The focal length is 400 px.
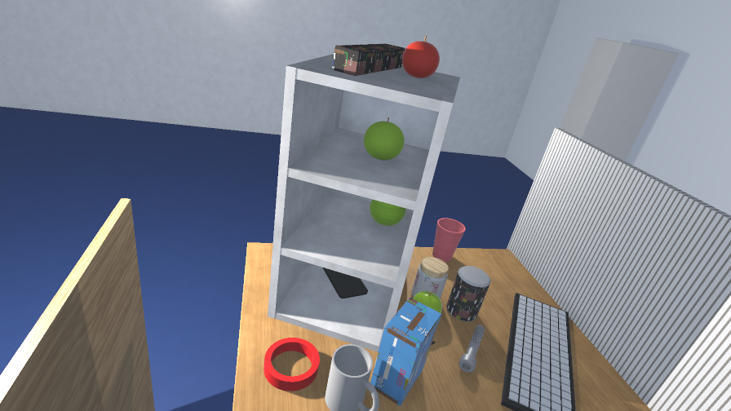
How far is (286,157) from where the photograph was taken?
664mm

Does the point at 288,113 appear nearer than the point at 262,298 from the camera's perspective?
Yes

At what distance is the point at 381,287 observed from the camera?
3.123ft

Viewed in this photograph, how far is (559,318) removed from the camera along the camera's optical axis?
963 millimetres

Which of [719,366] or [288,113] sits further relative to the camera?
[719,366]

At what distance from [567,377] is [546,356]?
5.6 centimetres

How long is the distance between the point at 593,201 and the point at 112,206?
2.460m

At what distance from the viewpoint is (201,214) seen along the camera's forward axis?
2432mm

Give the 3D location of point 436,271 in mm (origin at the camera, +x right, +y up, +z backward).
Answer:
(160, -151, -903)

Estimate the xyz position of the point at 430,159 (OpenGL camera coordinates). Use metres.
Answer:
(0.098, 0.070, -0.604)

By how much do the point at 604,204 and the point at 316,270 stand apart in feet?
2.261

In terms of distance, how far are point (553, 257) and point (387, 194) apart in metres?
0.642

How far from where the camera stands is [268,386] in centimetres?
68.7

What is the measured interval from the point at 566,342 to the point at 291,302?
24.30 inches

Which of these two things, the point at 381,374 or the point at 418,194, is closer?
the point at 418,194

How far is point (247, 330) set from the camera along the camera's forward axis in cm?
78.8

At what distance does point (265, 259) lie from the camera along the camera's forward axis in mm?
996

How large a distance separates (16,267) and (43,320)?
5.288ft

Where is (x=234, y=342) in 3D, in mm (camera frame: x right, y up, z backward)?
(-535, -562, -1629)

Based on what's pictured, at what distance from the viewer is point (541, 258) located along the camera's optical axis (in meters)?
1.107

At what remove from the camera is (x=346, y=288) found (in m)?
0.915
